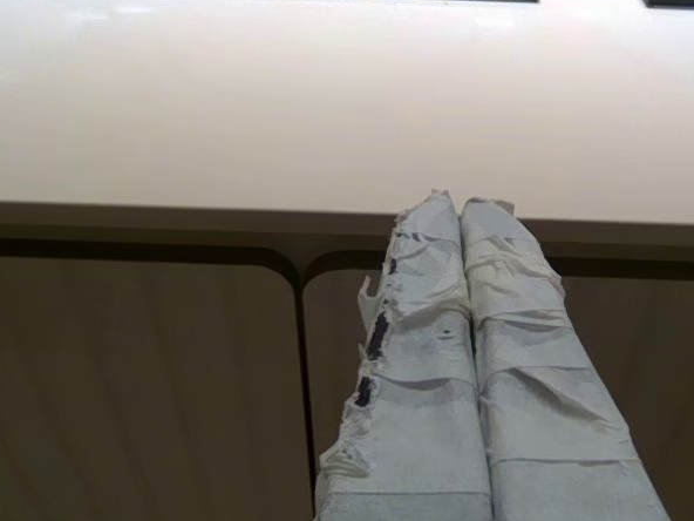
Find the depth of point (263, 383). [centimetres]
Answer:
46.7
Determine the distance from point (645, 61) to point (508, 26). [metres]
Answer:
0.101
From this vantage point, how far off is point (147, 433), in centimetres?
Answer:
50.9
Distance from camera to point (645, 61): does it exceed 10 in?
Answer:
Yes.
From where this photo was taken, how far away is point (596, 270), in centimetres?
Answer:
39.8
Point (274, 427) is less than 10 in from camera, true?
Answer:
No.
